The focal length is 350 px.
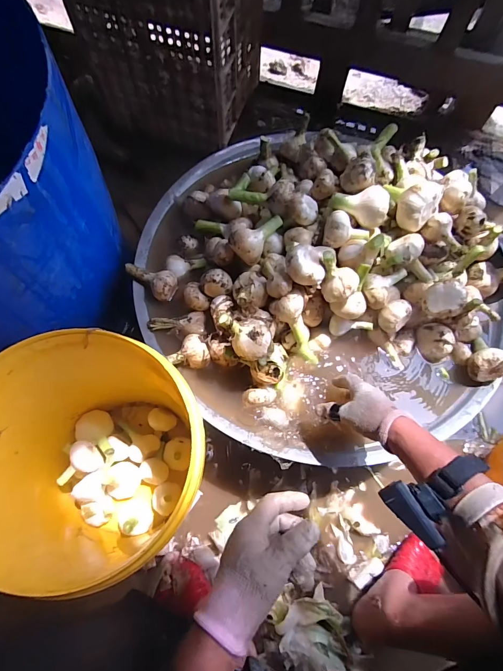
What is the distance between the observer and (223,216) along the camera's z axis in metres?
0.660

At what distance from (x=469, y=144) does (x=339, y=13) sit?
48.9 cm

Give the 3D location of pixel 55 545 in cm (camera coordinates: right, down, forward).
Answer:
(-32.5, 34.9, 53.4)

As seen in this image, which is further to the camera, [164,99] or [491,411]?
[164,99]

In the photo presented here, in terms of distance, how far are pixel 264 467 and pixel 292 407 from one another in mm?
195

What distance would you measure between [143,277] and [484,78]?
1.005 m

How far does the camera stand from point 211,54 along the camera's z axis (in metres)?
0.779

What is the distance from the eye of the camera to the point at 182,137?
1031 mm

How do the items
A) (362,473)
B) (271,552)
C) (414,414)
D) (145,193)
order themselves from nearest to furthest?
(271,552) < (414,414) < (362,473) < (145,193)

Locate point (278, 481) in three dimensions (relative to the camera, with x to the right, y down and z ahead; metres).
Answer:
(0.052, 0.290, 0.659)

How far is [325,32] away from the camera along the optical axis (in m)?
0.970

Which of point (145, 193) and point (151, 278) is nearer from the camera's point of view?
point (151, 278)

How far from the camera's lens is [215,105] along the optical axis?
2.853 ft

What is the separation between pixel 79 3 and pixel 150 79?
0.564 ft

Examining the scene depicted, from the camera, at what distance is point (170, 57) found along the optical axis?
32.07 inches

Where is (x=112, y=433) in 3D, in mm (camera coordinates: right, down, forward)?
(-274, 196, 658)

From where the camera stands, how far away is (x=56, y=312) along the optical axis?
51.7cm

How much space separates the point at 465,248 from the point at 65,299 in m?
0.660

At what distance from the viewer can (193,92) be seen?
879mm

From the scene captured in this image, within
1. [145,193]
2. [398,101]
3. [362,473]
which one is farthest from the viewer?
[398,101]

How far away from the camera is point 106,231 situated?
593 millimetres

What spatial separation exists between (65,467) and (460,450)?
0.784m
